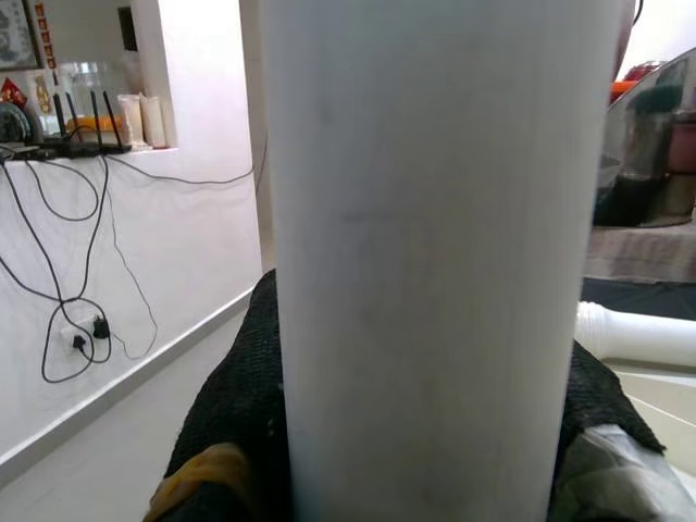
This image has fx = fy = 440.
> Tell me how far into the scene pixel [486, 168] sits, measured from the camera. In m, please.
Close to 0.052 m.
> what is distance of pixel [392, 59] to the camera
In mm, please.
About 49 mm.
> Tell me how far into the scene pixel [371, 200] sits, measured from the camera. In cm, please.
The depth is 5.4 cm.
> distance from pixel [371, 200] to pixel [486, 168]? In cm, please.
1.4 cm
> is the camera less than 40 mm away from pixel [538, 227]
No
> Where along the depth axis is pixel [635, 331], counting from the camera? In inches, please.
I'd say 13.1 in.
